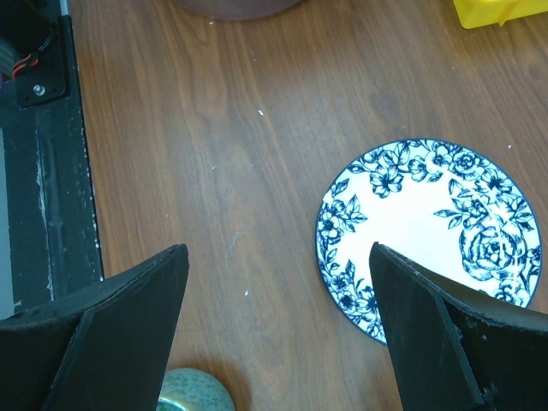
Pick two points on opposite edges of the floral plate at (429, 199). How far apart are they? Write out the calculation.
Physical span ≈ 21.2 cm
Edge pixels: (318, 261), (528, 206)
Apparent span = √((528 − 318)² + (261 − 206)²) = 217 px
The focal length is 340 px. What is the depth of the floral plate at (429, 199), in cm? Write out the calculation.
Distance from the camera = focal length × physical span ÷ apparent span = 340 × 21.2 ÷ 217 = 33.2 cm
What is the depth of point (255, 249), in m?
0.375
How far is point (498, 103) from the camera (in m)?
0.375
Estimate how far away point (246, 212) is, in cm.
38.5
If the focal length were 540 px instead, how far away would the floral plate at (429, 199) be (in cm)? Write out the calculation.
Distance from the camera = focal length × physical span ÷ apparent span = 540 × 21.2 ÷ 217 = 52.8 cm
